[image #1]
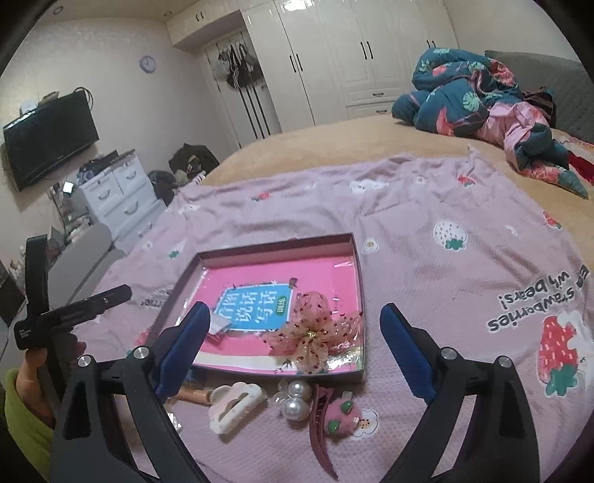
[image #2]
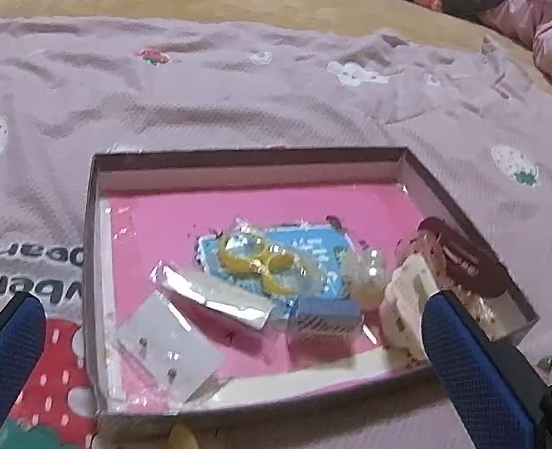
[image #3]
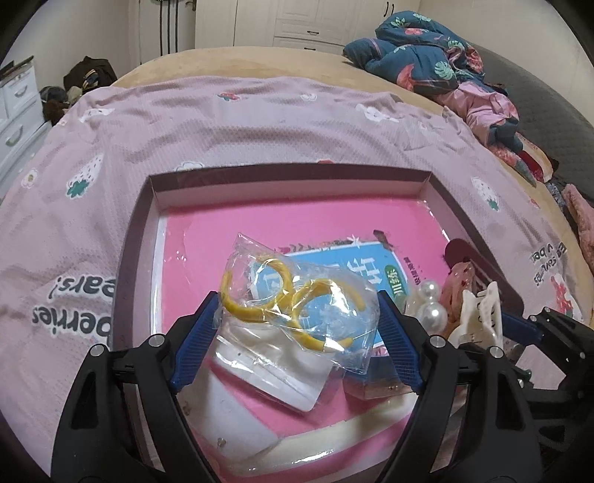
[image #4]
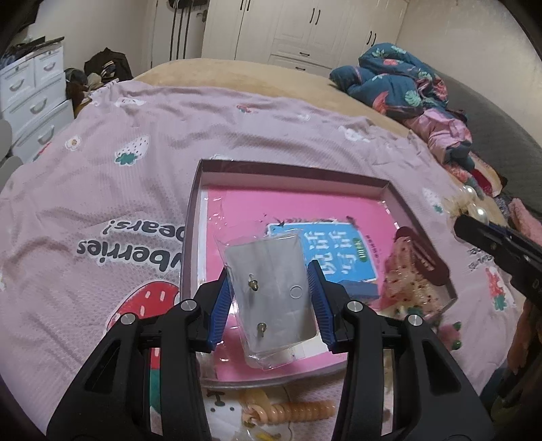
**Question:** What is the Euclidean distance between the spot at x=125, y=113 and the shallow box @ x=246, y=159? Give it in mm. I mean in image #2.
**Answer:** 150 mm

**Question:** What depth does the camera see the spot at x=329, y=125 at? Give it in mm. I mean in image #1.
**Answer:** 1442 mm

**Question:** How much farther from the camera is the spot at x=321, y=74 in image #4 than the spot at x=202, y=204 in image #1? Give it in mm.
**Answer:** 1421 mm

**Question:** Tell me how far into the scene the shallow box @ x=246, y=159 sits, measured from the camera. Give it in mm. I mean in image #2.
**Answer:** 408 mm

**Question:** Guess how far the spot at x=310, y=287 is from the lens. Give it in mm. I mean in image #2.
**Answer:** 331 mm

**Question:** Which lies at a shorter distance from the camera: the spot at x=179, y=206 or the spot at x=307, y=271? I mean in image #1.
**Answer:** The spot at x=307, y=271

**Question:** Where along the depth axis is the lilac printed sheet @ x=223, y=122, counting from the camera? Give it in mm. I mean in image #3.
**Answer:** 262 mm

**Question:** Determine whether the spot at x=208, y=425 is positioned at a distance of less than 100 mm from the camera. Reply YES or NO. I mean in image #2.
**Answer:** NO

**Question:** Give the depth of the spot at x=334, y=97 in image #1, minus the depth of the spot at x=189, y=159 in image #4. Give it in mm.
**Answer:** 1877 mm

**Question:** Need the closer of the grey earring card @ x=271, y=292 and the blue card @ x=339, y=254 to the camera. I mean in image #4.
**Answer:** The grey earring card

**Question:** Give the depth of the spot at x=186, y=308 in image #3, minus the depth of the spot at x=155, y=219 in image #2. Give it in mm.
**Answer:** -232 mm

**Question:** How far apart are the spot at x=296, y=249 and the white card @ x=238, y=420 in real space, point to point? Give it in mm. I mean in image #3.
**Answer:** 128 mm

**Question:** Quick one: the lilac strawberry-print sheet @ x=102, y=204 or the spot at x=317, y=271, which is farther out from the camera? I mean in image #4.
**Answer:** The lilac strawberry-print sheet @ x=102, y=204

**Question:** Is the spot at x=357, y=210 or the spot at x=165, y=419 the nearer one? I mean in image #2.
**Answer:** The spot at x=165, y=419

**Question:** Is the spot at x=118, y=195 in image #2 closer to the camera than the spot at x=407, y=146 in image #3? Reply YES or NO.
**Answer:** NO

